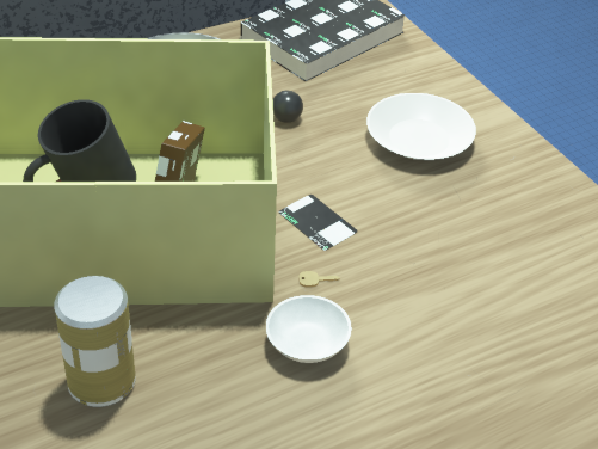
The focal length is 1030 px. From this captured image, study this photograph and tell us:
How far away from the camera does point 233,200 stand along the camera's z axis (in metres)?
1.03

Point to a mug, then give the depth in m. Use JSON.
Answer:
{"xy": [78, 134], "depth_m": 1.121}

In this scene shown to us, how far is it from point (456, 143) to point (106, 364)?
1.892 feet

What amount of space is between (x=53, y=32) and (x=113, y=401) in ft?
3.08

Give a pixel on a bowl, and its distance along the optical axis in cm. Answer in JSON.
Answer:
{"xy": [308, 328], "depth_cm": 110.4}

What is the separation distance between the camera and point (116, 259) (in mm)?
1080

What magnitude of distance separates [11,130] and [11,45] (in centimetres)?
12.3

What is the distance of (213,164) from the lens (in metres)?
1.30

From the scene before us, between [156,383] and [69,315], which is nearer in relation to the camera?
[69,315]

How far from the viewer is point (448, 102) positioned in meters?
1.38

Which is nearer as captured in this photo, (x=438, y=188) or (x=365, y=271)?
(x=365, y=271)

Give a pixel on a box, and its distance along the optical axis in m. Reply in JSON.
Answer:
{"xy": [180, 154], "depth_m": 1.171}

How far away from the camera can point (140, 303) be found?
112.7 cm

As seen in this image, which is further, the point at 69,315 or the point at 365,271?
the point at 365,271

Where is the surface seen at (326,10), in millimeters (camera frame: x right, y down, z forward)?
(41, -320, 1535)

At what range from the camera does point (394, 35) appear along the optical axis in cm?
154.3

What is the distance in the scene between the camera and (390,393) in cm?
104.9

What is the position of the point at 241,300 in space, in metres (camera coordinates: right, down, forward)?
(-0.062, 0.082, 1.131)

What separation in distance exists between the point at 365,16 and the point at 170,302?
61.0cm

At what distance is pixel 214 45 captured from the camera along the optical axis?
1208 millimetres

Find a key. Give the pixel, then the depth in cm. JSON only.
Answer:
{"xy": [314, 278], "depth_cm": 116.0}
